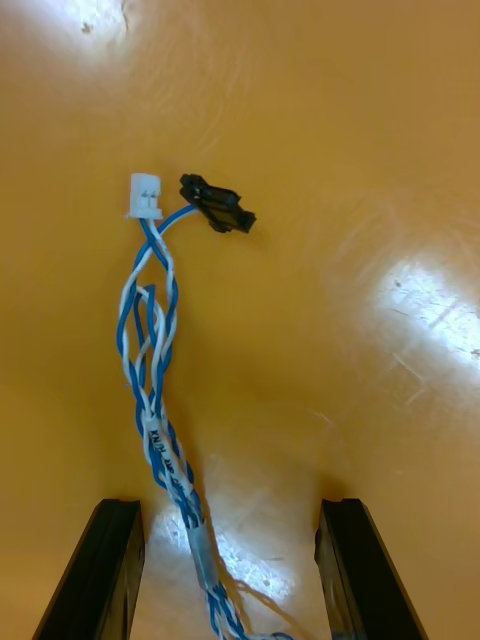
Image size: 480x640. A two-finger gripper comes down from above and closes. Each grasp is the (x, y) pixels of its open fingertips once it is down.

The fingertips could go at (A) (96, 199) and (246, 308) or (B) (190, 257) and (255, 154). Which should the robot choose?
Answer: B

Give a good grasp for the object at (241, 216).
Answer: [[173, 264], [264, 139]]

